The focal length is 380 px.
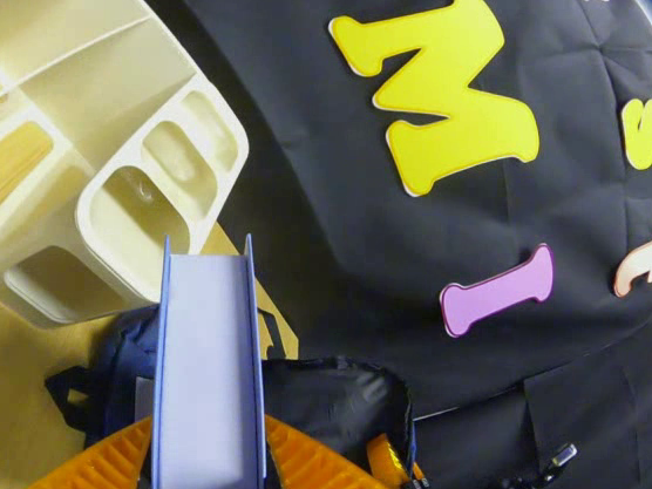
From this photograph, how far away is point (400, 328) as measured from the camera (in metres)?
0.816

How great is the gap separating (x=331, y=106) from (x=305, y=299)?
46.1 cm

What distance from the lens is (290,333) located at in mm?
849

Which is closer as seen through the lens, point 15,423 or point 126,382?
point 15,423

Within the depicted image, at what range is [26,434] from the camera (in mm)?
185

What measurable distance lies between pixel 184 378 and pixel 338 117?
0.539 meters

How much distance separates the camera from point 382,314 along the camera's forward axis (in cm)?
79.6

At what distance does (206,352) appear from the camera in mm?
112

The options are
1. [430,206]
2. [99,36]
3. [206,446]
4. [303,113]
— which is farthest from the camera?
[430,206]

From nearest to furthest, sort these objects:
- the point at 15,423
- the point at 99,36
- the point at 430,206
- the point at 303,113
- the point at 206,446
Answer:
the point at 206,446 < the point at 15,423 < the point at 99,36 < the point at 303,113 < the point at 430,206

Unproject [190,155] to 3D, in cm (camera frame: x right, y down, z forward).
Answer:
(-11.3, -9.0, 29.9)

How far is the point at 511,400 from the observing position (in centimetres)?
80.4

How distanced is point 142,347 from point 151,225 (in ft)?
0.505

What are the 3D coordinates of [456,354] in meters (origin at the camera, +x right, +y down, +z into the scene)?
(0.323, 0.277, 0.806)

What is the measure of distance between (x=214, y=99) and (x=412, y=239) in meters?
0.473

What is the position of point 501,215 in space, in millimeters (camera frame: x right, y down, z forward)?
(344, -66, 659)

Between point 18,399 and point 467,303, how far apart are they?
765mm

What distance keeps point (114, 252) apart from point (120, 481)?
16.8 cm

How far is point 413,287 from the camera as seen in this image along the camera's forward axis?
2.452 feet

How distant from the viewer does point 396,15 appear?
469 millimetres

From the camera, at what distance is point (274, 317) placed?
76.9cm

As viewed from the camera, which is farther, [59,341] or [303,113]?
[303,113]

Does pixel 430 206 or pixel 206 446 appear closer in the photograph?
pixel 206 446
